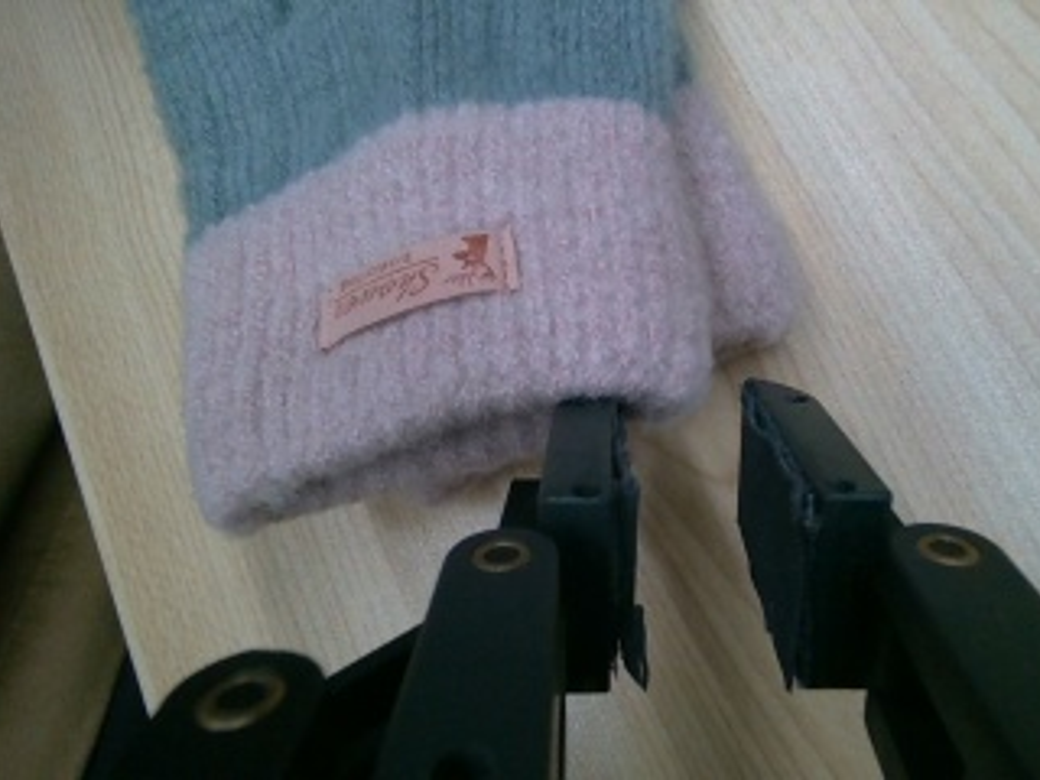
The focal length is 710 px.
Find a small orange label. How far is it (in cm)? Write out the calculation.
Pixel: (417, 287)
Edges: (320, 314), (515, 251)
Span in pixels = √((515 − 320)² + (314 − 251)²) = 205 px
Actual span ≈ 3.4 cm
Distance from the camera = focal length × actual span ÷ span in pixels = 710 × 3.4 ÷ 205 = 11.8 cm
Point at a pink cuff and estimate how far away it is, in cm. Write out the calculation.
Pixel: (450, 326)
Edges: (187, 361), (694, 234)
Span in pixels = √((694 − 187)² + (361 − 234)²) = 523 px
Actual span ≈ 8.8 cm
Distance from the camera = focal length × actual span ÷ span in pixels = 710 × 8.8 ÷ 523 = 11.9 cm
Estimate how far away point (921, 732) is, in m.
0.064
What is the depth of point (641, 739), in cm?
12.0
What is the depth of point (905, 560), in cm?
6.6
